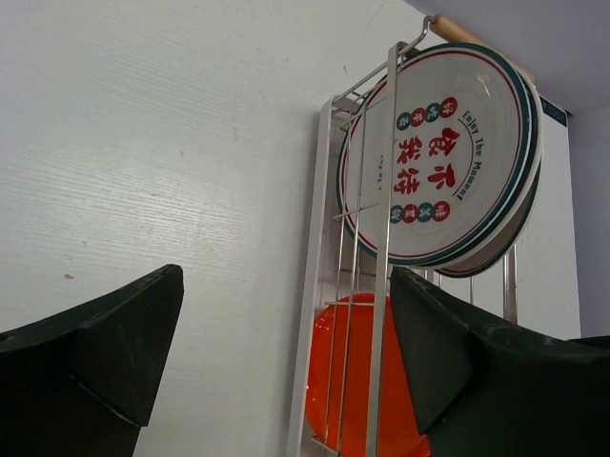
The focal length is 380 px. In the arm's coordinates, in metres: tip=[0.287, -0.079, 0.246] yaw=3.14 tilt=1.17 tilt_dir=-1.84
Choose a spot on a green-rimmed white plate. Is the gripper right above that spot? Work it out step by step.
Green-rimmed white plate: at (448, 152)
Where the gripper would land: (161, 294)
Error right in the image ≈ 0.198 m
Error up in the image ≈ 0.121 m
Image right, in the arm's axes = (cos(yaw), sin(yaw)) = (cos(3.14), sin(3.14)) = (-1.000, 0.002)
Image up, in the arm's axes = (-sin(yaw), cos(yaw)) = (-0.002, -1.000)
Move = error right × image right + error up × image up = 0.198 × (-1.000, 0.002) + 0.121 × (-0.002, -1.000) = (-0.198, -0.121) m
New position = tip + move = (0.287, -0.079) + (-0.198, -0.121) = (0.089, -0.200) m
Length of the move = √((-0.198)² + (-0.121)²) = 0.232 m
Lined up (within 0.02 m)? 0.232 ≥ 0.02, so no
